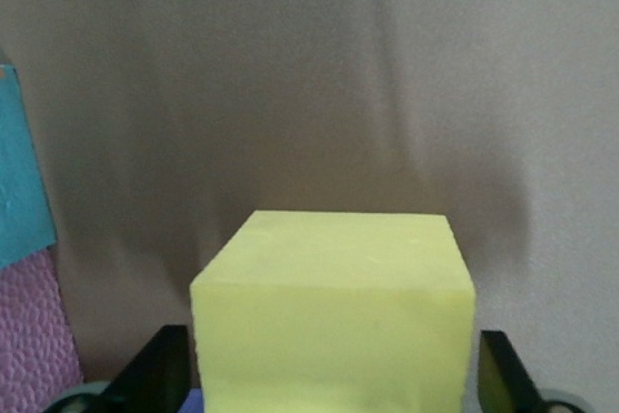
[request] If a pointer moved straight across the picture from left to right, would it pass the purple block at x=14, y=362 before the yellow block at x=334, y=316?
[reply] Yes.
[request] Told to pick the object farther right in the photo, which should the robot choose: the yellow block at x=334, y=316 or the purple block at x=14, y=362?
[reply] The yellow block.
